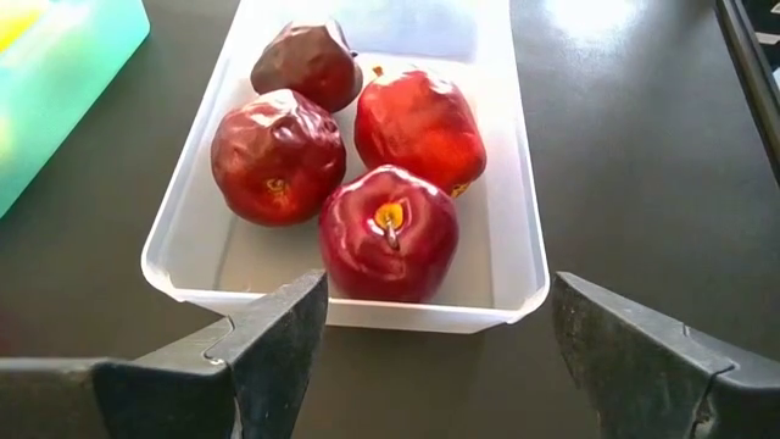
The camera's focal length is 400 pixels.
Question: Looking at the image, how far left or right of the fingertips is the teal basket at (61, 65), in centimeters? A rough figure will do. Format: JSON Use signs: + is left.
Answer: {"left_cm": 23}

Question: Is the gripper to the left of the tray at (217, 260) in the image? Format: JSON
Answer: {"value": false}

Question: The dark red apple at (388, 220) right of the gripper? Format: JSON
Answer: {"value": false}

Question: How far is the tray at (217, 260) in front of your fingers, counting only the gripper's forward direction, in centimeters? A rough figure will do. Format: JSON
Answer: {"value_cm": 12}

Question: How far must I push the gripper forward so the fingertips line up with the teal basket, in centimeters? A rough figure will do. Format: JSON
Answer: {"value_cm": 19}

